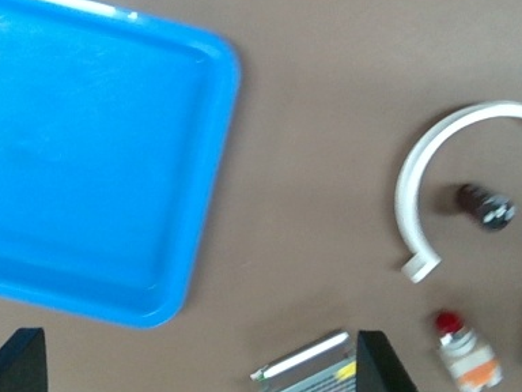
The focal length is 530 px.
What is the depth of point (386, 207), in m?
0.475
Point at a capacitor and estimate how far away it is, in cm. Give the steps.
Location: (485, 206)
Opposite edges: (457, 190), (508, 221)
Size in the image = sqrt((508 - 457)**2 + (221 - 190)**2) = 60 px
Real size ~ 5.1 cm
Depth = focal length * real size / size in the image = 530 * 5.1 / 60 = 45.0 cm
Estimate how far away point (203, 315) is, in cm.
50.0
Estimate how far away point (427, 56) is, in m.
0.444
